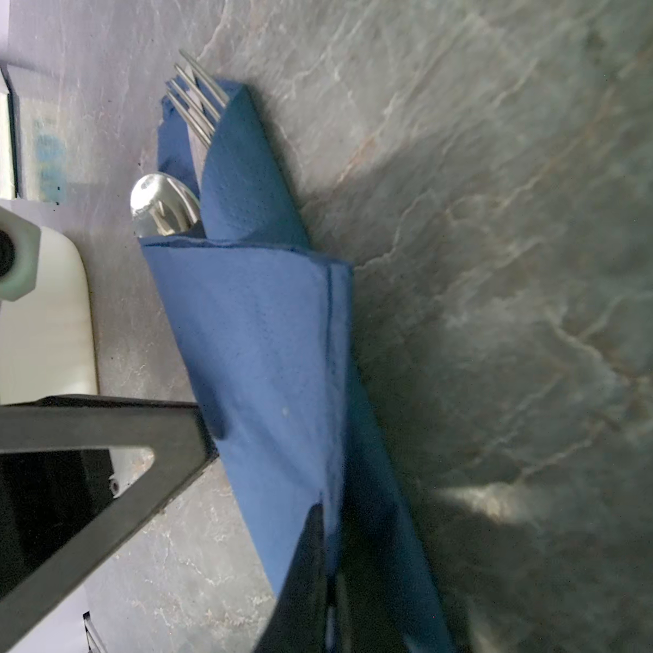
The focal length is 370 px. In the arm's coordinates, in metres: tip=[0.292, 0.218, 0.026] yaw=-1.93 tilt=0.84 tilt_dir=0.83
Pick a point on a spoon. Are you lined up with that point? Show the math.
Spoon: at (163, 202)
Spot straight below the gripper: (342, 511)
Offset right in the picture ≈ -0.090 m
Offset up in the picture ≈ 0.080 m
Picture right, in the arm's axes = (cos(yaw), sin(yaw)) = (cos(-1.93), sin(-1.93)) = (-0.352, -0.936)
Picture up, in the arm's axes = (-sin(yaw), cos(yaw)) = (0.936, -0.352)
Move = offset right · picture right + offset up · picture up = -0.090 · (-0.352, -0.936) + 0.080 · (0.936, -0.352) = (0.107, 0.056) m
New position = tip + move = (0.292, 0.218) + (0.107, 0.056) = (0.399, 0.274) m
Distance to move = √(0.107² + 0.056²) = 0.121 m
Lined up (within 0.02 m)? 0.121 ≥ 0.02, so no
